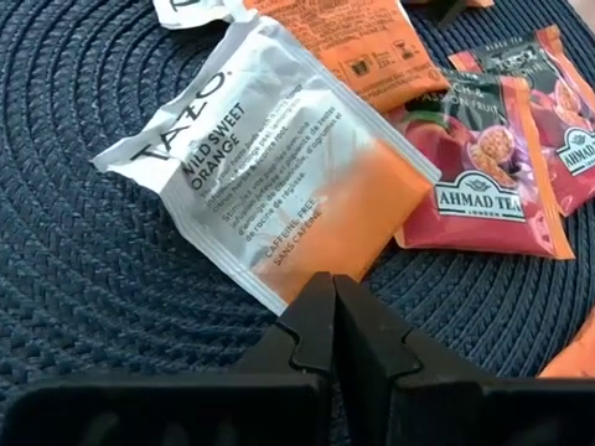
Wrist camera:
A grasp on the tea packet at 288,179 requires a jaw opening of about 7.2cm.
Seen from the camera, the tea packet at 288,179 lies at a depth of 11.0cm.
